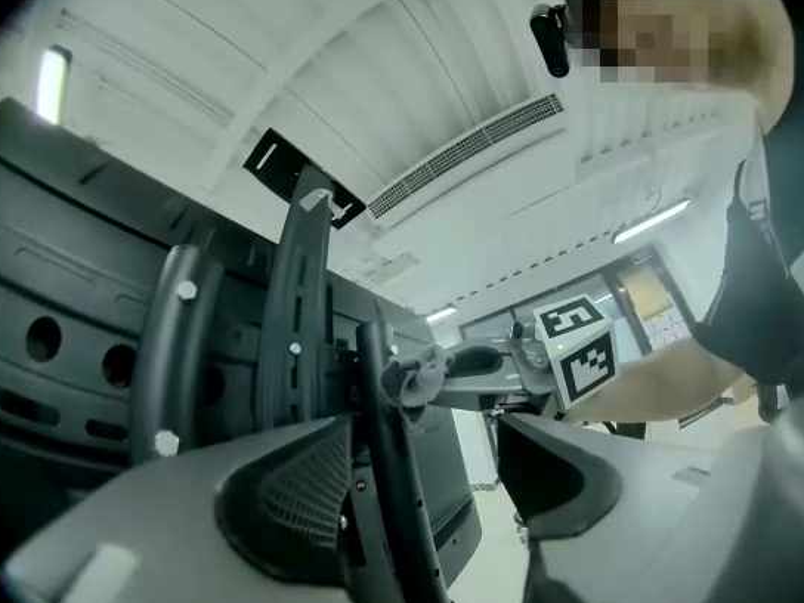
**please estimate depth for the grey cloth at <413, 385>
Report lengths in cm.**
approximately 19.7 cm

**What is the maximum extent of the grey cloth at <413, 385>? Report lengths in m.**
approximately 0.071 m

